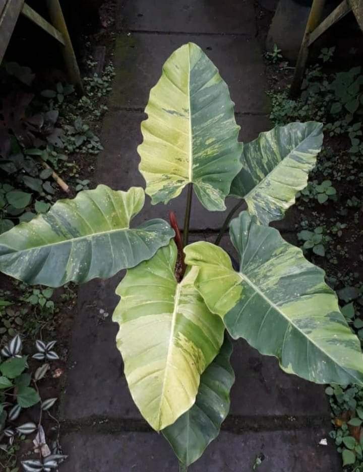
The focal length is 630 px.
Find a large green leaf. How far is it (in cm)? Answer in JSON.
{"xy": [164, 337], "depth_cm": 98.3}
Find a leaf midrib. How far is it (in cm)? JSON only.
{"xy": [169, 347], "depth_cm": 97.1}
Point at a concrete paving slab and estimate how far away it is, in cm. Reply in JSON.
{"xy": [213, 457], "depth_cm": 118.0}
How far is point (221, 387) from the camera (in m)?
1.041
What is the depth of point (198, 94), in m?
1.121
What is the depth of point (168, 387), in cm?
93.9
